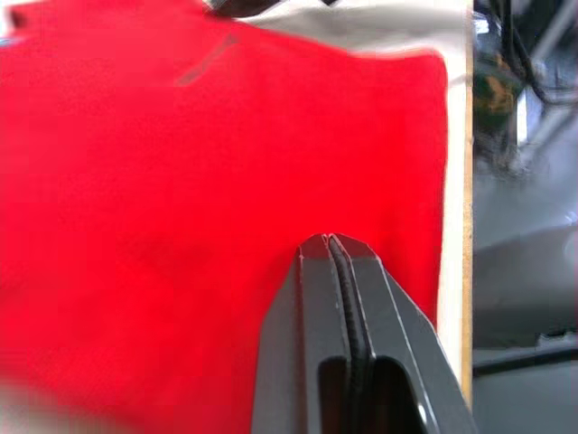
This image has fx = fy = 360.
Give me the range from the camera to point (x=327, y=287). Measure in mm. about 67 mm
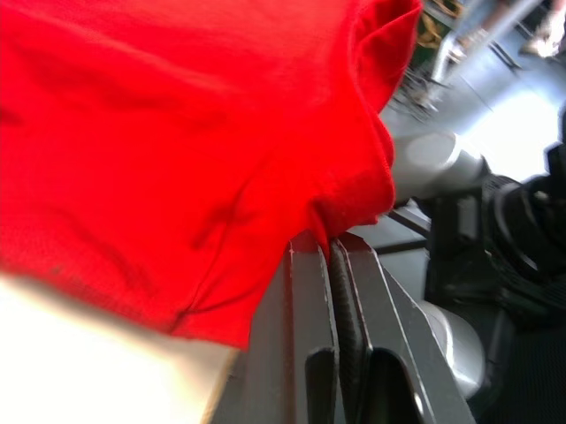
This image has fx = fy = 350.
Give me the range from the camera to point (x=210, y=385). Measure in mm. about 146 mm
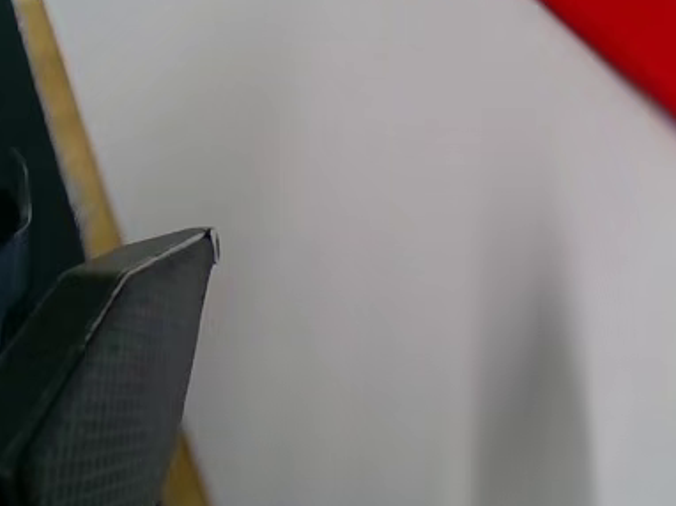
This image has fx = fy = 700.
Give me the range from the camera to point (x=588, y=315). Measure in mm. about 130 mm
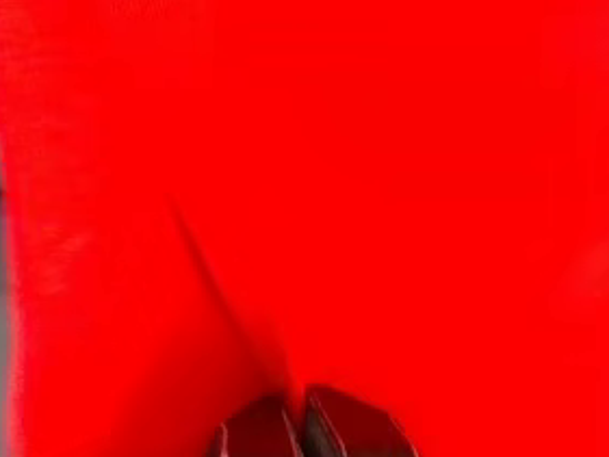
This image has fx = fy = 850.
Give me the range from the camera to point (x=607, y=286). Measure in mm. about 108 mm
